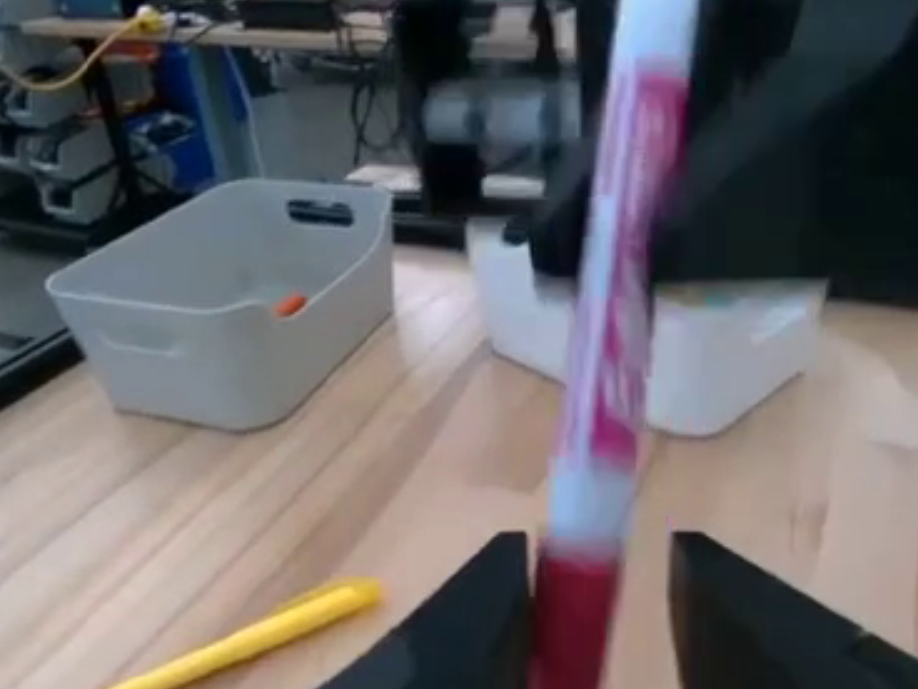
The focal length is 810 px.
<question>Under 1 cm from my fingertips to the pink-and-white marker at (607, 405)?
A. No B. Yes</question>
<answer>A.</answer>
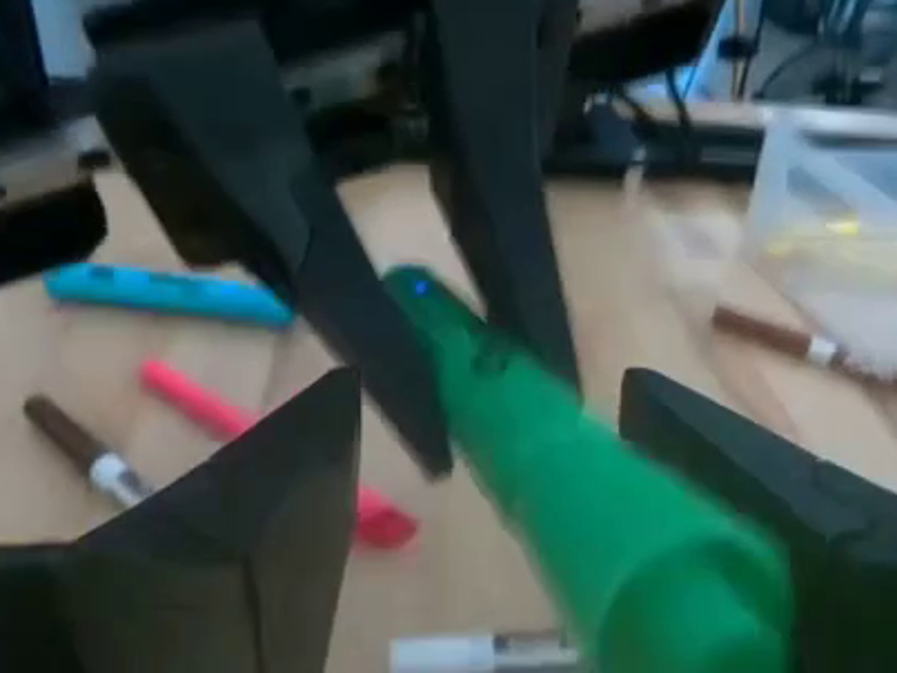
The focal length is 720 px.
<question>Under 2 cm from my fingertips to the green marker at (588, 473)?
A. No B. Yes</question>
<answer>A.</answer>
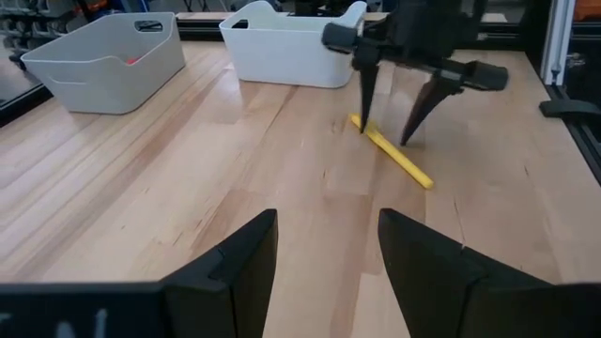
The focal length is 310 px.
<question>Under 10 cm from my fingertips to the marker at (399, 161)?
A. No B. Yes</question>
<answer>A.</answer>
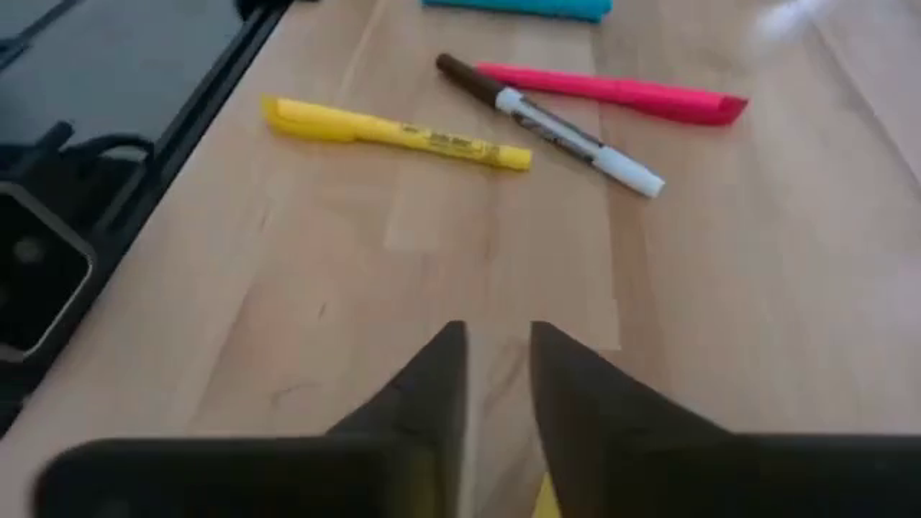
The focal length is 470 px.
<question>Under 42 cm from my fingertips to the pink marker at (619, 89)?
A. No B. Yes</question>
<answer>B.</answer>
